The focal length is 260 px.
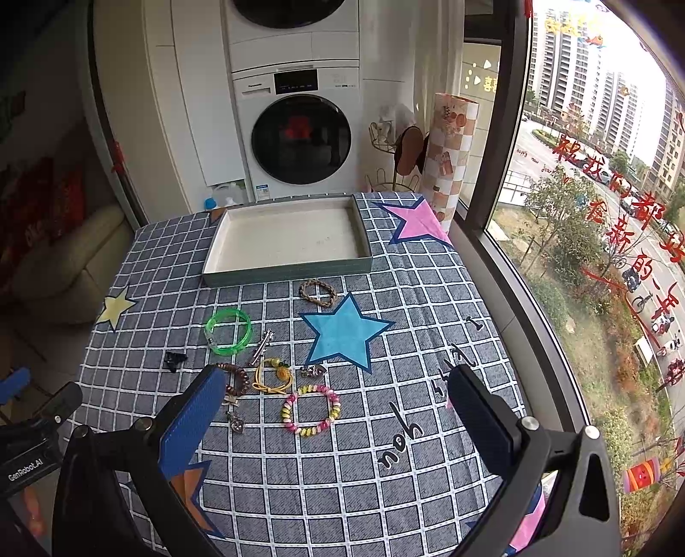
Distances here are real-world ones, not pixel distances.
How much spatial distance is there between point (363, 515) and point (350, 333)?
24.8 centimetres

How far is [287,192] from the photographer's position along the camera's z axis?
1.370 meters

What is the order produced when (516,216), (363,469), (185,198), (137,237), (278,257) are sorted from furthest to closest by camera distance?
1. (185,198)
2. (516,216)
3. (137,237)
4. (278,257)
5. (363,469)

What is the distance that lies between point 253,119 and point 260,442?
1301 mm

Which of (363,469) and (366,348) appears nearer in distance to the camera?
(363,469)

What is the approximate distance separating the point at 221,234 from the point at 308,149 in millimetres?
894

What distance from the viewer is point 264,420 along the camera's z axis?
0.291 meters

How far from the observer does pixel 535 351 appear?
759mm

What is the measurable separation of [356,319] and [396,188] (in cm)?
127.2

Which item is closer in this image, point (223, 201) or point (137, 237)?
point (137, 237)

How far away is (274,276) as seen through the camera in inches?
16.85

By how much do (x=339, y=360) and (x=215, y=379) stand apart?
25.7 centimetres

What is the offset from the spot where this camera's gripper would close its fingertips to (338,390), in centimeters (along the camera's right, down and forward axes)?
(0.3, 8.7, 18.8)

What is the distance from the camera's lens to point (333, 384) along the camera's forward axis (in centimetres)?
32.3

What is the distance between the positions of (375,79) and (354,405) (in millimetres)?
1413

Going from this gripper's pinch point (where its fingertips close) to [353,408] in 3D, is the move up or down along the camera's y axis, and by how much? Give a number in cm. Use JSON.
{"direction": "down", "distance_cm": 10.6}

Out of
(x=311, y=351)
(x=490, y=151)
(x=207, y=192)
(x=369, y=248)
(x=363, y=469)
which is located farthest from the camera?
(x=207, y=192)

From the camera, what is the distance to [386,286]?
0.424 metres

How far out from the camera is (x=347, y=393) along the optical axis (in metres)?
0.315

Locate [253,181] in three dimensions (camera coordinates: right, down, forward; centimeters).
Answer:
(-44.8, -60.3, 129.9)

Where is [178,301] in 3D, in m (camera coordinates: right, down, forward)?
(-0.285, 0.016, 0.418)

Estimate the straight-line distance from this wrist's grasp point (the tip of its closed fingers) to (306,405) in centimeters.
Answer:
20.7

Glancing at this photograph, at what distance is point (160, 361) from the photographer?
0.340m

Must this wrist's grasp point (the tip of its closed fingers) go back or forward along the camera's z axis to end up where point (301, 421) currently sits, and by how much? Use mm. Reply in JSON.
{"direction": "forward", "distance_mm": 163}

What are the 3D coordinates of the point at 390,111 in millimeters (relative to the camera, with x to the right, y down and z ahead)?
(251, -823, 972)

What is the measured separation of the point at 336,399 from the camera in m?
0.305

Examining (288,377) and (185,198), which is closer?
(288,377)
